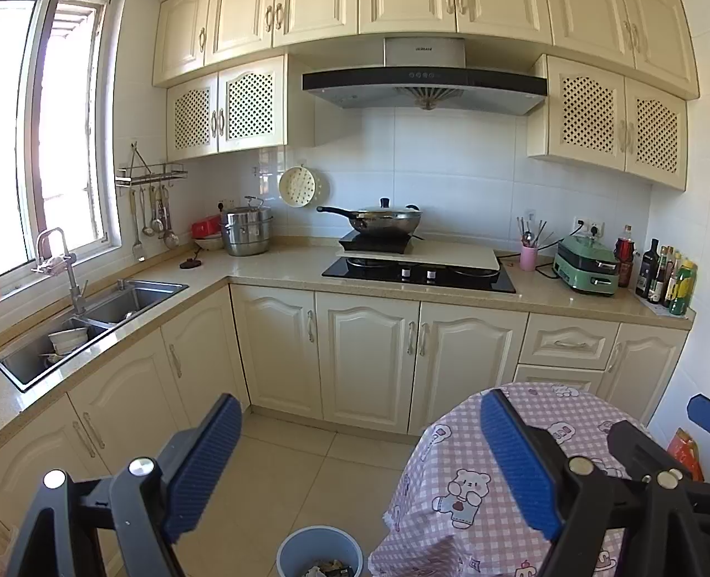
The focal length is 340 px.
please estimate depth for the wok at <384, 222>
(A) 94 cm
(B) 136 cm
(B)

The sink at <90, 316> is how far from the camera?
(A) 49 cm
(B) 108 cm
(B)

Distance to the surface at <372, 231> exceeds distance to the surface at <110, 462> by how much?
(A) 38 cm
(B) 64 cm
(B)

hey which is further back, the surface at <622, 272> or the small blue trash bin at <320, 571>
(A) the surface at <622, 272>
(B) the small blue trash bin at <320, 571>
(A)

